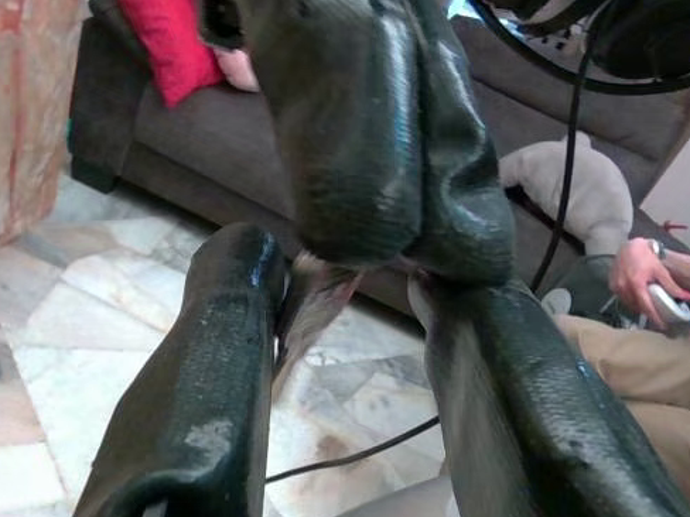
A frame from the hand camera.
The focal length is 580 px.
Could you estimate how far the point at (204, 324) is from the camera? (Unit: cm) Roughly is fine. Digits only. 7
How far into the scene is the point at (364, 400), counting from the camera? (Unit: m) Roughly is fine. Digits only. 1.35
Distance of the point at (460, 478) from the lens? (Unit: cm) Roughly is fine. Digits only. 8
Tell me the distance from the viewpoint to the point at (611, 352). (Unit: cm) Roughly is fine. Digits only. 82
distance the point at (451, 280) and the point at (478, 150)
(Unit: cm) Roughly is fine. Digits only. 2
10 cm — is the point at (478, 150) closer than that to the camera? yes
